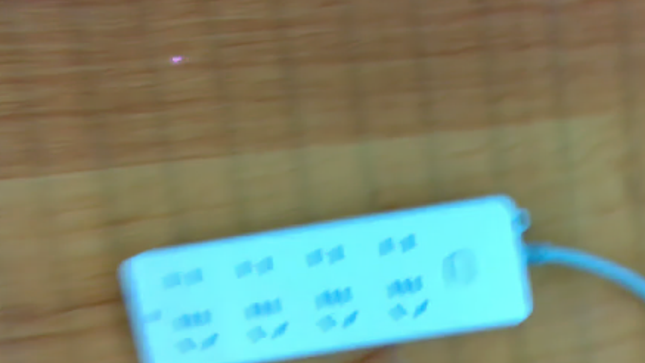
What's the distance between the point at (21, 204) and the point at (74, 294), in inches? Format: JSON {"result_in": 2.5}
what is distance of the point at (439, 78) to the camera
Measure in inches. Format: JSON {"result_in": 15.8}
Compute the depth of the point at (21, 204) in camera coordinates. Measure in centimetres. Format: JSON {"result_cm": 43.4}
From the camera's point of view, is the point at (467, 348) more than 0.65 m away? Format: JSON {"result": false}
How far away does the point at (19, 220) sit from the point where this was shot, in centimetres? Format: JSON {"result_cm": 43.5}
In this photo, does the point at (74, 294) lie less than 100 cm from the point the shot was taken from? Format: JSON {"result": true}
